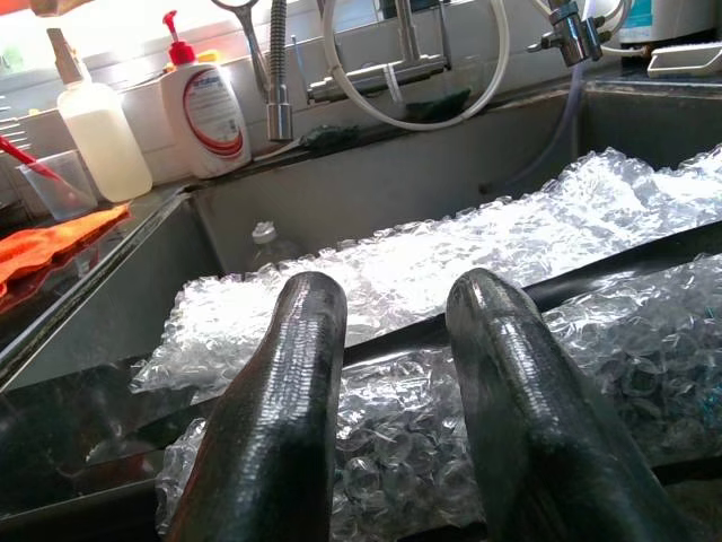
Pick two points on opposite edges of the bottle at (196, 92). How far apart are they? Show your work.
Actual size ≈ 8.2 cm
Edges: (164, 105), (228, 81)
Size in the image = √((228 - 164)² + (105 - 81)²) = 68 px
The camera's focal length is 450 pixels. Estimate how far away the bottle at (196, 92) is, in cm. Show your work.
Depth = focal length · actual size / size in the image = 450 · 8.2 / 68 = 54.3 cm
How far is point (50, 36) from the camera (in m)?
0.501
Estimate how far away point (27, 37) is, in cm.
60.1
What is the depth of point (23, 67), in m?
0.615
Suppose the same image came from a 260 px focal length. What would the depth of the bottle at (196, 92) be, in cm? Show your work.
Depth = focal length · actual size / size in the image = 260 · 8.2 / 68 = 31.4 cm
